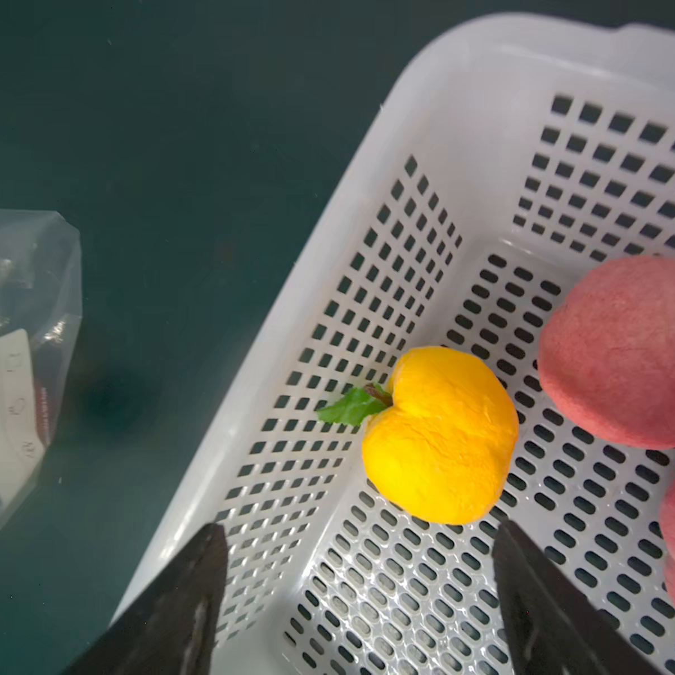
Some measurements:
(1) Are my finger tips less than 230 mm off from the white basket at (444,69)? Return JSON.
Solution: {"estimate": true}
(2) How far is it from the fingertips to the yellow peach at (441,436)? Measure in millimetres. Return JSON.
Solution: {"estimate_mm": 72}
